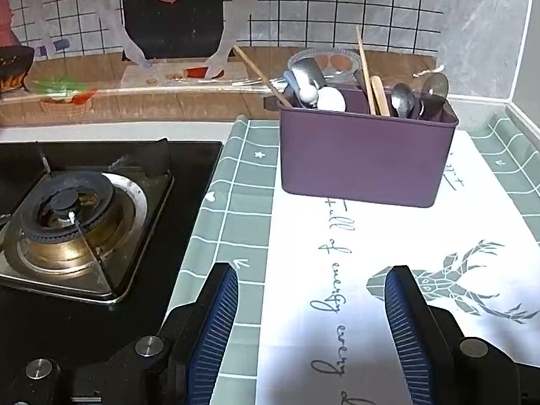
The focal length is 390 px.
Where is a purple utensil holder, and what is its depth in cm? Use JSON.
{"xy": [354, 154], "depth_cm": 40.6}
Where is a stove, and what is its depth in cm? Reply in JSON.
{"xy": [3, 255], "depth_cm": 31.1}
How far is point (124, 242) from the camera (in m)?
0.350
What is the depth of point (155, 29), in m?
0.524
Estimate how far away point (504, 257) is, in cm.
36.4
